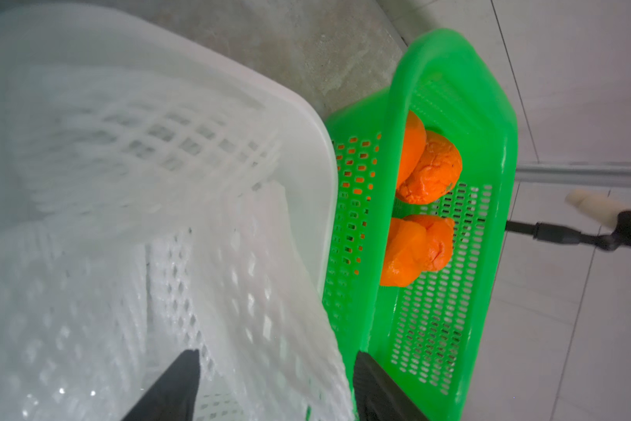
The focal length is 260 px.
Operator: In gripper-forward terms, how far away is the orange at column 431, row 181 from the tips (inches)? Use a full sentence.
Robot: Ignoring sideways offset, the orange at column 431, row 181 is ahead of the fingertips along the gripper's axis by 6.5 inches.
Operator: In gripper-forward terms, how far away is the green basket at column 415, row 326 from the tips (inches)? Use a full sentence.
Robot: Ignoring sideways offset, the green basket at column 415, row 326 is ahead of the fingertips along the gripper's axis by 6.9 inches.
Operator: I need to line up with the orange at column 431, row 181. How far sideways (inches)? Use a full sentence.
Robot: The side offset from the fingertips to the orange at column 431, row 181 works out to 5.6 inches right.
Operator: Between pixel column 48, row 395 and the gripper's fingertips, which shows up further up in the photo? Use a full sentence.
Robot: The gripper's fingertips are further up in the photo.
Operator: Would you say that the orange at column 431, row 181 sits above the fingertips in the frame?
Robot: Yes.
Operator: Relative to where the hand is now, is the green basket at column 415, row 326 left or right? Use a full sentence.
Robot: The lateral correction needed for the green basket at column 415, row 326 is to the right.
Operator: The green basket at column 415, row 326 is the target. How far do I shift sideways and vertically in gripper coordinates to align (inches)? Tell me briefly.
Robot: You'd move 7.0 inches right and 7.6 inches down.
